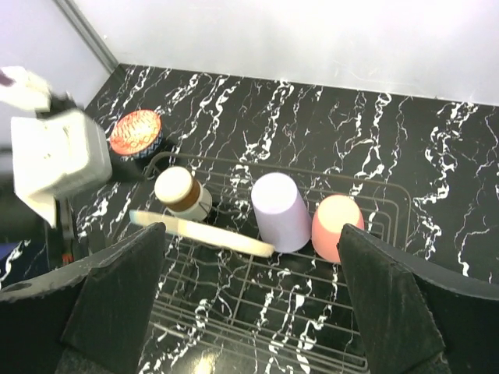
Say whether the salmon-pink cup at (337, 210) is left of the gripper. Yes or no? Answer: No
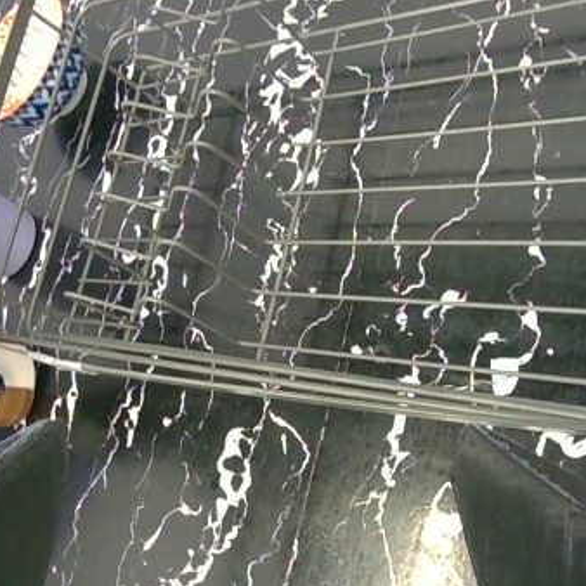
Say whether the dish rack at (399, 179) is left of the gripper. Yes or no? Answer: No
